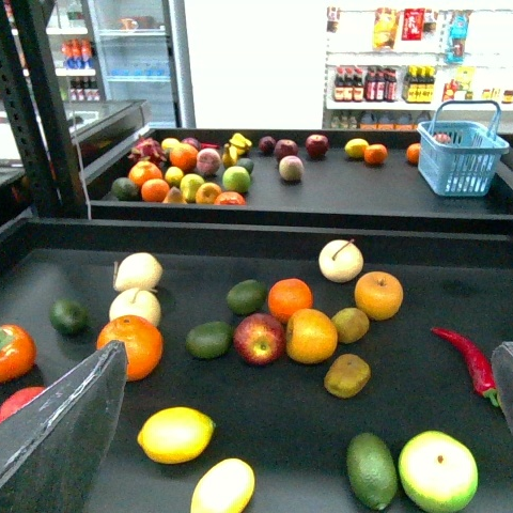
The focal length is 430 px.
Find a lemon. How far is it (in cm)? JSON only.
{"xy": [175, 435], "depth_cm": 52.4}
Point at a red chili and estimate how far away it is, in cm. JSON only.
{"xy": [479, 366], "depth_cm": 64.4}
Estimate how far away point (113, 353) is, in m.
0.093
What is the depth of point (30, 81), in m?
0.872
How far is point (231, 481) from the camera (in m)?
0.484
